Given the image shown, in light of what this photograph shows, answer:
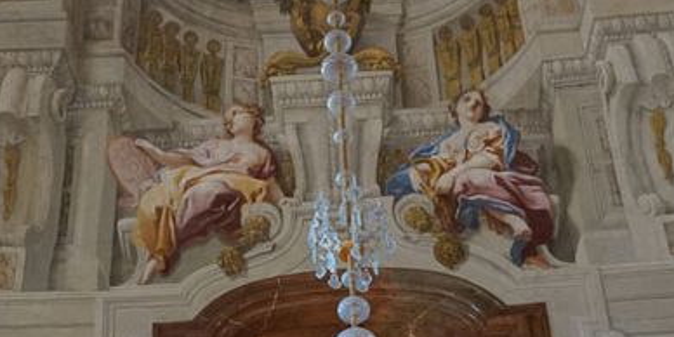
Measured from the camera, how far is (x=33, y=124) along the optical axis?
35.9ft

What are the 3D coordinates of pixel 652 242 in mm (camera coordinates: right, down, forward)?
(2402, 565, 10224)

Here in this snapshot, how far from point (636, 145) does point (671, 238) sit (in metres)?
0.94

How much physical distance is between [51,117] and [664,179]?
197 inches

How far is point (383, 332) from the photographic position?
10.4 meters

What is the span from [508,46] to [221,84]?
8.90 feet

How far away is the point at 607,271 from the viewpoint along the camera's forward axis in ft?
32.8

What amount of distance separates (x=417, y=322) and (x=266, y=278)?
4.00 ft

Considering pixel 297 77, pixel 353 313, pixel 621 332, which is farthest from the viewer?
pixel 297 77

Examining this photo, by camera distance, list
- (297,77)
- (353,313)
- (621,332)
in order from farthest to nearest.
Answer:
(297,77)
(621,332)
(353,313)

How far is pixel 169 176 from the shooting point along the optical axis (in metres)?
10.8

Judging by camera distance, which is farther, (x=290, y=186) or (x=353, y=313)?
(x=290, y=186)

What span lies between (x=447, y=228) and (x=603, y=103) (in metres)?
1.84

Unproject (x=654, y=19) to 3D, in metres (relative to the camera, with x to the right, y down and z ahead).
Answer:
(2.63, -1.23, 11.20)

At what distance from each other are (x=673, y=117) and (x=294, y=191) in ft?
10.3

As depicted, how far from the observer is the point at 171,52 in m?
12.6

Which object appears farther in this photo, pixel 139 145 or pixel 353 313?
pixel 139 145

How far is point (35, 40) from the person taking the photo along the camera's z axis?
11.2 m

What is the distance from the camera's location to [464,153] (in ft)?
35.4

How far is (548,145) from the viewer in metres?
11.5

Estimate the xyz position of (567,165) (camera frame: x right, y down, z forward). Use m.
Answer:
(1.89, -0.02, 11.02)

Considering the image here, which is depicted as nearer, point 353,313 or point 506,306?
point 353,313

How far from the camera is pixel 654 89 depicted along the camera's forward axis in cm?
1089
